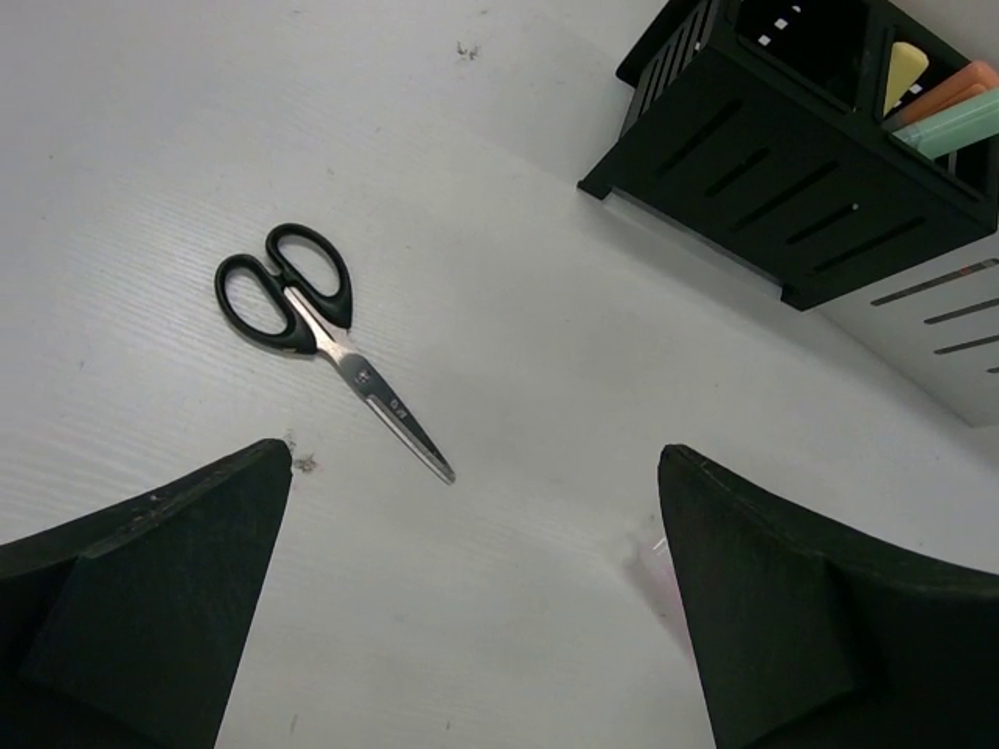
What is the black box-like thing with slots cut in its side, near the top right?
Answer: It is a desk organizer with compartments for pens and similar items.
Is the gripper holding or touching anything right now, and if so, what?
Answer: Nothing, it looks empty
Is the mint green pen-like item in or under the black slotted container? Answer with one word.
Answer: In
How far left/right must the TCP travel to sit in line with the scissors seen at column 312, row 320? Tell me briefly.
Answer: That's 0.085 m to the left.
